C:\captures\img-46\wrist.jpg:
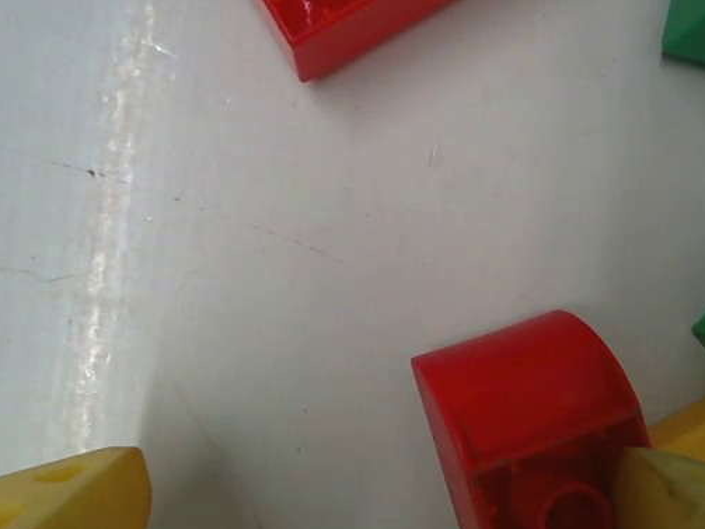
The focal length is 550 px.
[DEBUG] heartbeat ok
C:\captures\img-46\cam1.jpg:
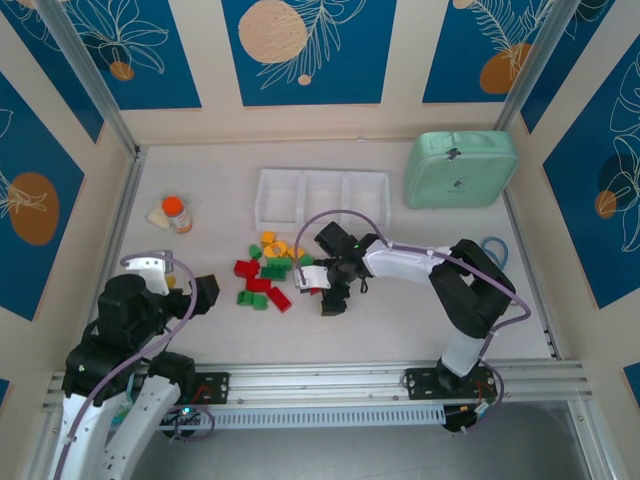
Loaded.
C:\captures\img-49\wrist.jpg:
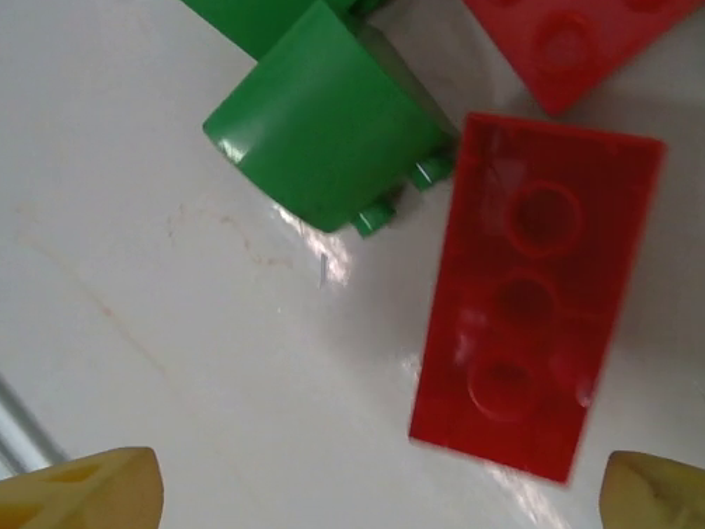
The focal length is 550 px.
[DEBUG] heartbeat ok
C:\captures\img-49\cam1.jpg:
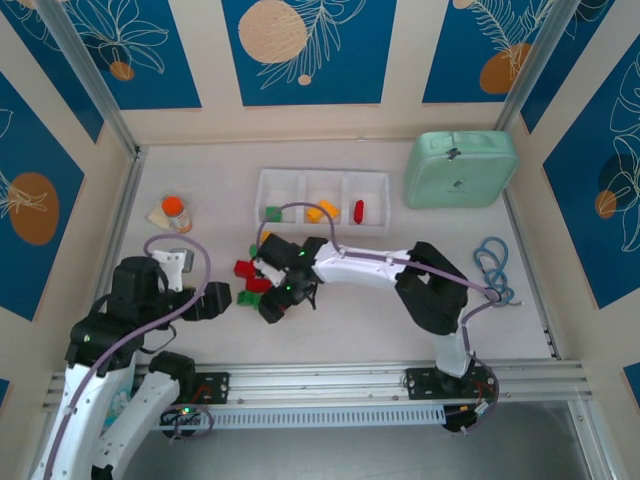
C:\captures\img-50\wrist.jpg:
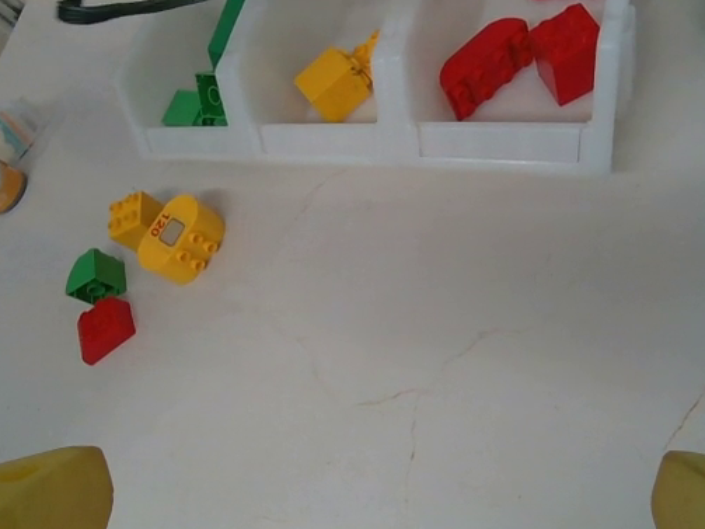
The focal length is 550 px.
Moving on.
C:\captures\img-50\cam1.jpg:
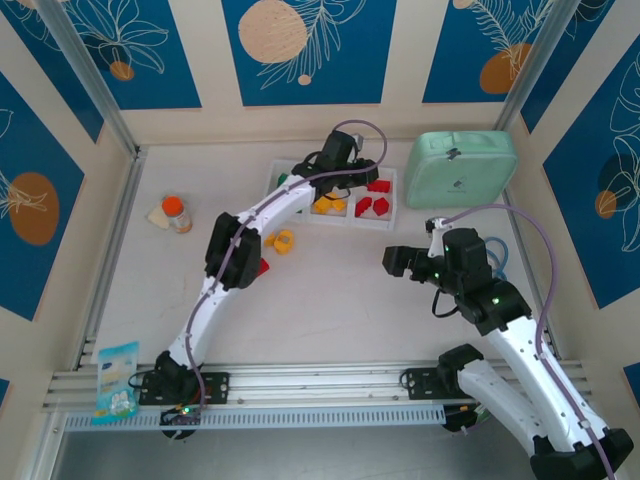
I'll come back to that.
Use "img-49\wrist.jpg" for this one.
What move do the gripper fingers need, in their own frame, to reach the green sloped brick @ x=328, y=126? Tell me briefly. Roughly 1.0 cm to the left, 5.3 cm up and 2.9 cm forward.
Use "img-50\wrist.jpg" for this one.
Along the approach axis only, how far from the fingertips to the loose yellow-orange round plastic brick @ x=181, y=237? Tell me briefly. The loose yellow-orange round plastic brick @ x=181, y=237 is 29.3 cm ahead.
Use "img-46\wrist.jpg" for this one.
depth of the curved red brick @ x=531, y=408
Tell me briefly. The curved red brick @ x=531, y=408 sits about 9.1 cm away.
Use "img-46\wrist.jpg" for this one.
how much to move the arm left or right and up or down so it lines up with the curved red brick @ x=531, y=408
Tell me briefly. You'd go 2.5 cm to the right and 1.2 cm up.
